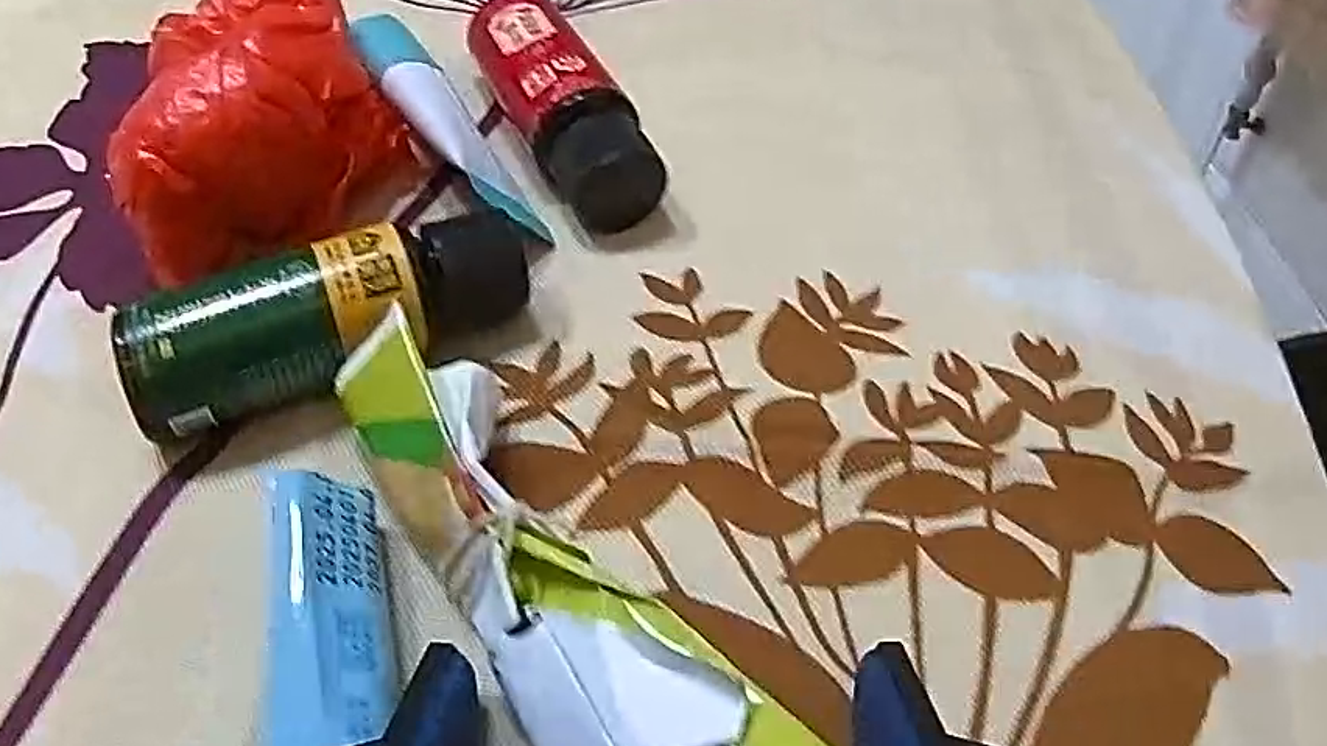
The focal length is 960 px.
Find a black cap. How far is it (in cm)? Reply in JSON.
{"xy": [471, 257], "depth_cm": 15.5}
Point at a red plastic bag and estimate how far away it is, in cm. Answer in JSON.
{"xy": [254, 139], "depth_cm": 14.8}
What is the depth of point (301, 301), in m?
0.14
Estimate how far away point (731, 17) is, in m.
0.25
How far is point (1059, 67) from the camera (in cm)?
24.6
